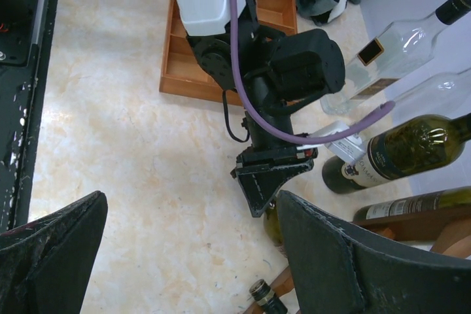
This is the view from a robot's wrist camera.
The green labelled bottle @ x=445, y=199 sideways from the fingers: how far? [centimeters] Return JSON. Use signs: + is right. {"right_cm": 33.0}
Robot, how far forward along the gripper's axis is the green labelled bottle @ x=445, y=199 from your fingertips? [centimeters] Return JSON. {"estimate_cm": 11.6}
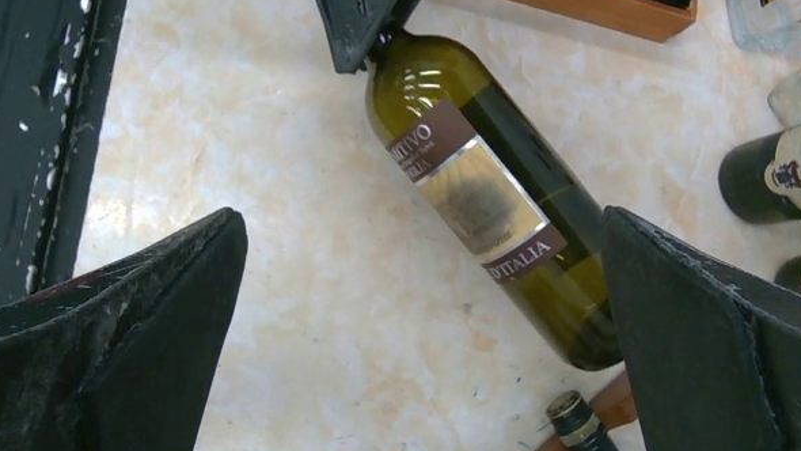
The labelled wine bottle @ x=469, y=148 sideways from the fingers: how far? [centimeters] Return JSON. Use signs: + is right. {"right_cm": 2.0}
Robot, how far forward along the gripper's axis is the labelled wine bottle @ x=469, y=148 from your fingertips? [centimeters] Return JSON. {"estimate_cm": 11.5}
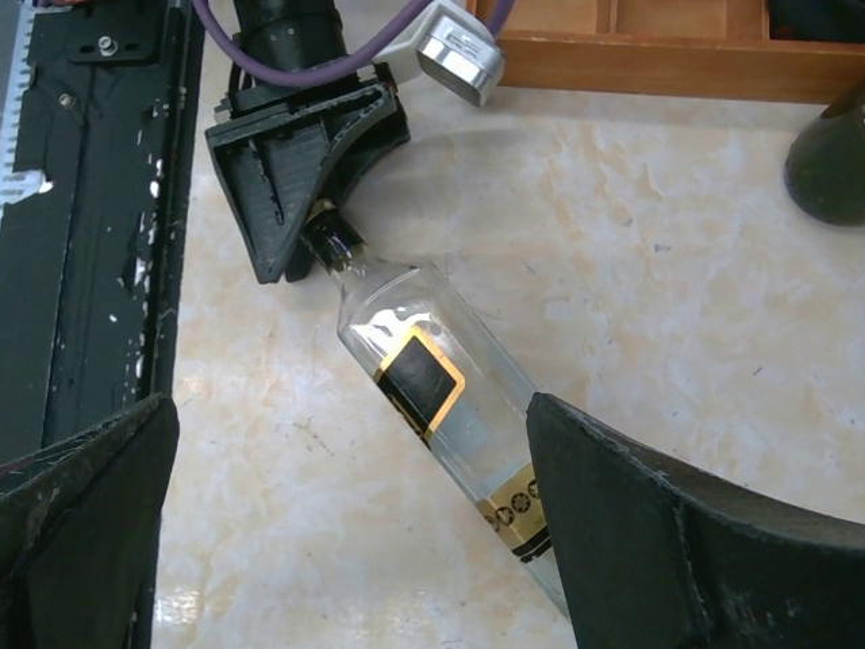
The bottle @ x=441, y=368 sideways from the fingers: how far? [centimeters] Return JSON. Count right as positive. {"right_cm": 4.1}
Robot, how far forward along the gripper's axis is the bottle @ x=441, y=368 from your fingertips? [centimeters] Return JSON. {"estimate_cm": 9.5}
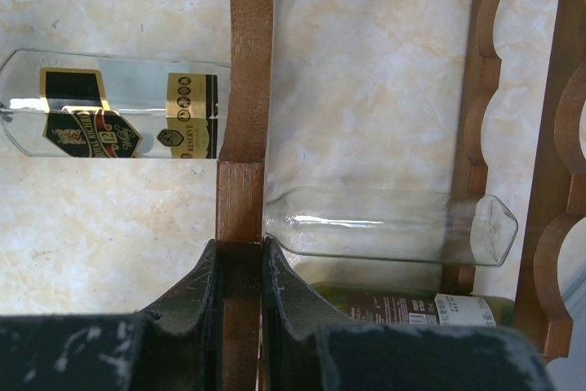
The bottle @ x=76, y=105 sideways from the fingers: how far? [centimeters] Return JSON. Positive means right. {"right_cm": -12.2}
Robot, how far forward along the gripper's axis is the bottle @ x=76, y=105 from your fingertips? [centimeters] Return JSON. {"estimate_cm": 12.9}
